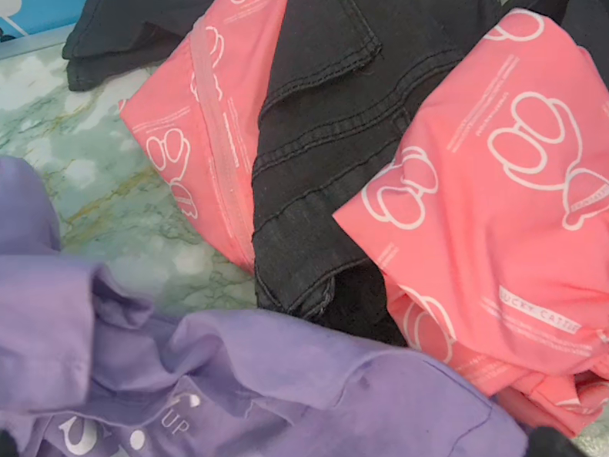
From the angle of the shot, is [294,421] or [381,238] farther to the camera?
[294,421]

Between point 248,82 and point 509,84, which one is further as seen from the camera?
point 248,82

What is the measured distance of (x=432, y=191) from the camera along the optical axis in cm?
23.6

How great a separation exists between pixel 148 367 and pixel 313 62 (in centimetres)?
20.8

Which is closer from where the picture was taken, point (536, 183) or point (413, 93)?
point (536, 183)

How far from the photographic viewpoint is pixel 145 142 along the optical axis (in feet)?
1.275

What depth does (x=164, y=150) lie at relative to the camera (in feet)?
1.254

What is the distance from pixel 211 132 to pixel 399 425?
0.221m

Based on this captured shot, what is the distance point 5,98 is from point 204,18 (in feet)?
0.806

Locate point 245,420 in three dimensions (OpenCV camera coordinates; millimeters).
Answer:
(-35, 103, 315)

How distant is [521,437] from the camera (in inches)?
9.72

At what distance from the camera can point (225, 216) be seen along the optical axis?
367 millimetres

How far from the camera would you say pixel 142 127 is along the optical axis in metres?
0.390

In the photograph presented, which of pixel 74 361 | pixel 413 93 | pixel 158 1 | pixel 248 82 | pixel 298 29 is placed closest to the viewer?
pixel 74 361

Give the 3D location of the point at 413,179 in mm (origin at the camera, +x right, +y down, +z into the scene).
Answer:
(49, -22, 237)

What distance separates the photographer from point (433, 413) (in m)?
0.253

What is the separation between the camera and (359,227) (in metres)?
0.239

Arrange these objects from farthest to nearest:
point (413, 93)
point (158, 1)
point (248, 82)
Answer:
point (158, 1), point (248, 82), point (413, 93)

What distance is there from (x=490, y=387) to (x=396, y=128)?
0.459 feet

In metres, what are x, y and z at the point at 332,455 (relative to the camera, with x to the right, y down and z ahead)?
(0.014, 0.108, 0.285)

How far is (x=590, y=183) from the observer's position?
0.241 metres

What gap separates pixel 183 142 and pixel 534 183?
24.2 centimetres

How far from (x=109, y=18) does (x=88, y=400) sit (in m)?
0.338
